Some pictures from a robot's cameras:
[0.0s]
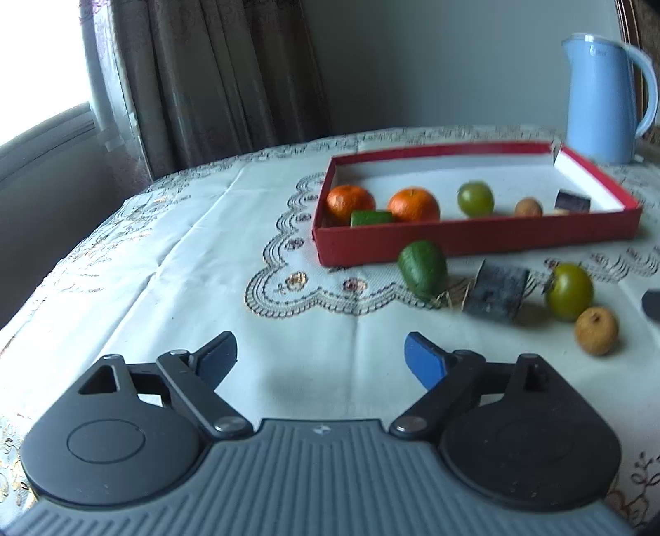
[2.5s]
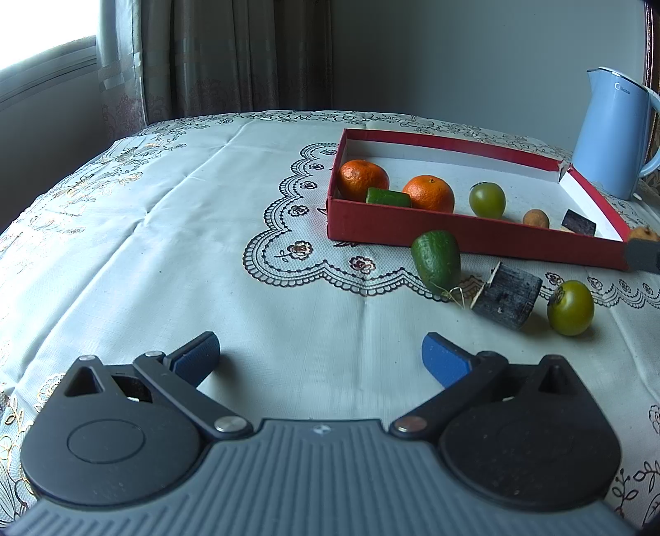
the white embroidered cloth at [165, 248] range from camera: 21.9 cm
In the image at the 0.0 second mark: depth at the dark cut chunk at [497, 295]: 14.8 cm
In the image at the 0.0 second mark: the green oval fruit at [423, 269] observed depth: 18.1 cm
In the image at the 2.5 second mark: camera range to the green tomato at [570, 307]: 14.0 cm
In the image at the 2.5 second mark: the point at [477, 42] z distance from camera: 79.8 cm
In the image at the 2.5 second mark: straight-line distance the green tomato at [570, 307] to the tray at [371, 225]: 14.6 cm
